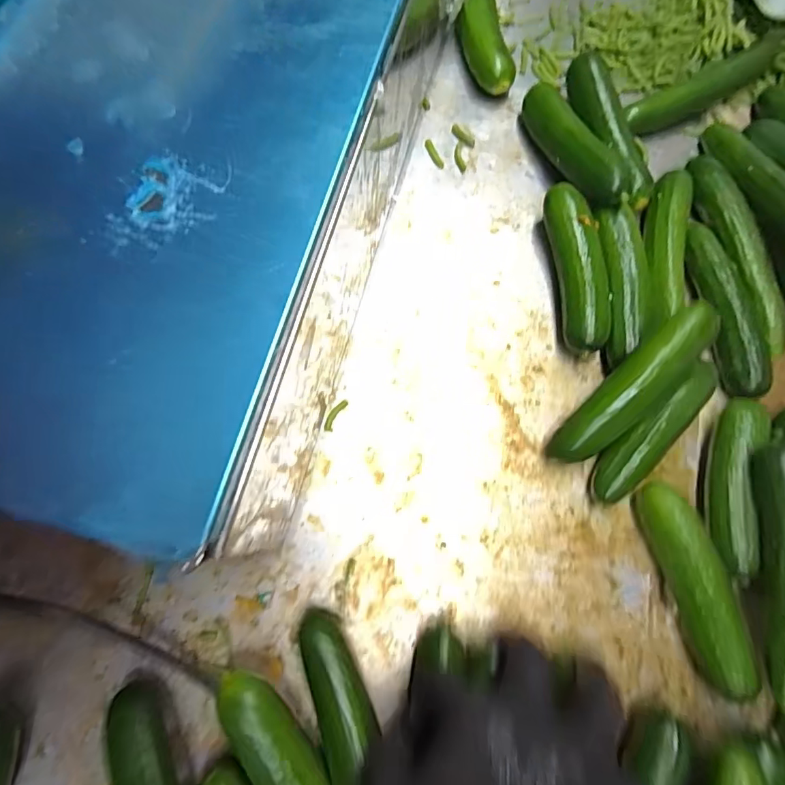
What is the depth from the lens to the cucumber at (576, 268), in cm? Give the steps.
Opposite edges: (564, 182), (592, 352)
Real size across the line of sight ≈ 13.0 cm
Size in the image = √((592 − 564)² + (352 − 182)²) = 172 px
Focal length ≈ 500 px
Distance from the camera = focal length × real size ÷ size in the image = 500 × 13.0 ÷ 172 = 37.8 cm
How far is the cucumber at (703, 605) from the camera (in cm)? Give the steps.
Opposite edges: (655, 480), (742, 701)
Real size across the line of sight ≈ 14.9 cm
Size in the image = √((742 − 655)² + (701 − 480)²) = 238 px
Distance from the camera = focal length × real size ÷ size in the image = 500 × 14.9 ÷ 238 = 31.3 cm
